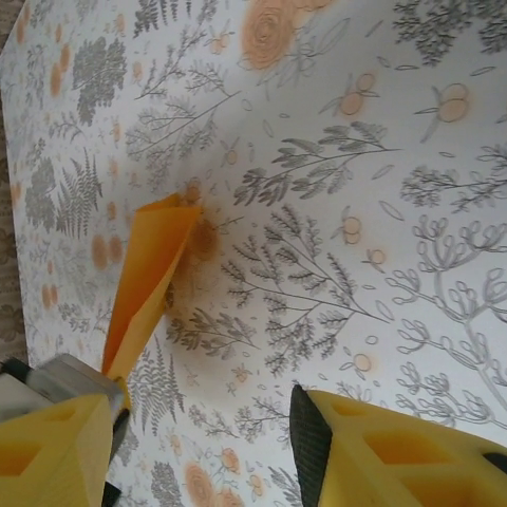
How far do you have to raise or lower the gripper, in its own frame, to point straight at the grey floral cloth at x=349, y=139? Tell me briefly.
It's 3.6 centimetres up.
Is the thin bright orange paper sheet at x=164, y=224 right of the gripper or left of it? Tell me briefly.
Left, I think.
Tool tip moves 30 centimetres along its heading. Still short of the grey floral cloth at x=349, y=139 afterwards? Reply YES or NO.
NO.
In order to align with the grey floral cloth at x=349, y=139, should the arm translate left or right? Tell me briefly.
Going by the photo, right.
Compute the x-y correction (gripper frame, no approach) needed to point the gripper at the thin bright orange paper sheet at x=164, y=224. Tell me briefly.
Go 2.4 centimetres to the left and 3.3 centimetres down.
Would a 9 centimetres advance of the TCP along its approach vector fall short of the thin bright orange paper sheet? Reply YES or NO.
YES.
